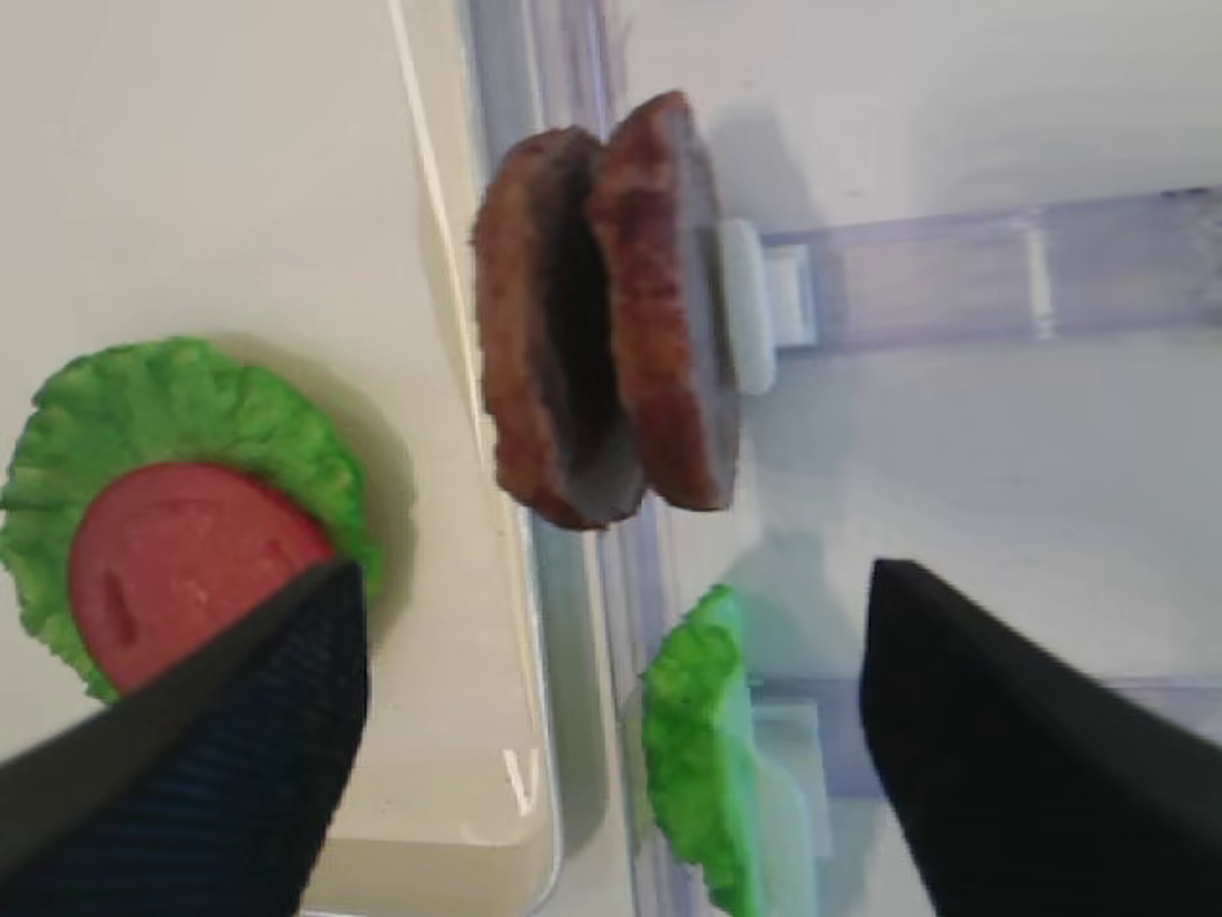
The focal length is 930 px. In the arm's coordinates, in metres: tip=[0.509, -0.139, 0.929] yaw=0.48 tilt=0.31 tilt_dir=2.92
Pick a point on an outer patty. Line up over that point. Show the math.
Outer patty: pixel (566, 457)
Spot straight below the gripper: (687, 503)
Error right in the image ≈ -0.024 m
Error up in the image ≈ 0.009 m
Image right, in the arm's axes = (cos(yaw), sin(yaw)) = (cos(0.48), sin(0.48)) = (0.887, 0.462)
Image up, in the arm's axes = (-sin(yaw), cos(yaw)) = (-0.462, 0.887)
Move = error right * image right + error up * image up = -0.024 * (0.887, 0.462) + 0.009 * (-0.462, 0.887) = (-0.025, -0.003) m
New position = tip + move = (0.509, -0.139) + (-0.025, -0.003) = (0.484, -0.142) m
Length of the move = sqrt((-0.025)^2 + (-0.003)^2) = 0.025 m
Already lined up (within 0.02 m)? 0.025 >= 0.02, so no
